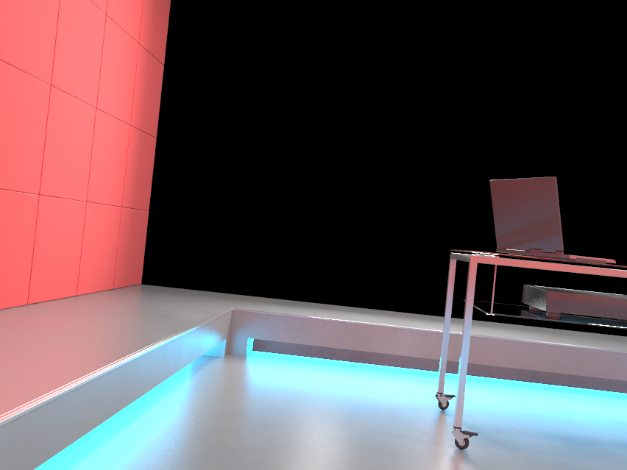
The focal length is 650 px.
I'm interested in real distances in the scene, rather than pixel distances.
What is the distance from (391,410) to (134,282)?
2.23 meters

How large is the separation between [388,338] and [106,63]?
2.12 metres

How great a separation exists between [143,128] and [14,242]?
1583 millimetres

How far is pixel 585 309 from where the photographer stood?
2.39 meters

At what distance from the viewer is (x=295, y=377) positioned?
315 cm

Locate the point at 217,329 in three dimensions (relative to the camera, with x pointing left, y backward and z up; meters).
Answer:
(0.48, -3.24, -0.47)

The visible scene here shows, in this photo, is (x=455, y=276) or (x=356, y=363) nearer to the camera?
(x=356, y=363)

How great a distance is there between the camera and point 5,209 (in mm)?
2693

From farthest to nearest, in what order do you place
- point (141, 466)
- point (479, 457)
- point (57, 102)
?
1. point (57, 102)
2. point (479, 457)
3. point (141, 466)

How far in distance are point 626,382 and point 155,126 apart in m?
3.29

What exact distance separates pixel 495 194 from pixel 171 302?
6.20 ft

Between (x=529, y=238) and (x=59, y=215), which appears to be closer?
(x=529, y=238)

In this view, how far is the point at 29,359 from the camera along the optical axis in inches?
74.3

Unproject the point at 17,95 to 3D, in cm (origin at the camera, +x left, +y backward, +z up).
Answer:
(122, -269, 57)

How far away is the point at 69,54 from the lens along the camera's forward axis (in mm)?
3101

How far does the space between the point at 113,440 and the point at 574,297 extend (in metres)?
1.66

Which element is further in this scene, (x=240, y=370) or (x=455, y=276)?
(x=455, y=276)

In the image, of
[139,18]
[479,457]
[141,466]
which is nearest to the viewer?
[141,466]

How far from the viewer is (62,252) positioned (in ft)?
10.6

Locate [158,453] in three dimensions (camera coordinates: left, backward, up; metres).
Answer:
(0.46, -1.94, -0.65)

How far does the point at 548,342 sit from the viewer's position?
3.46 metres

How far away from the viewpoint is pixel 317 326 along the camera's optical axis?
11.6ft

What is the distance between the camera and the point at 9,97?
8.64ft
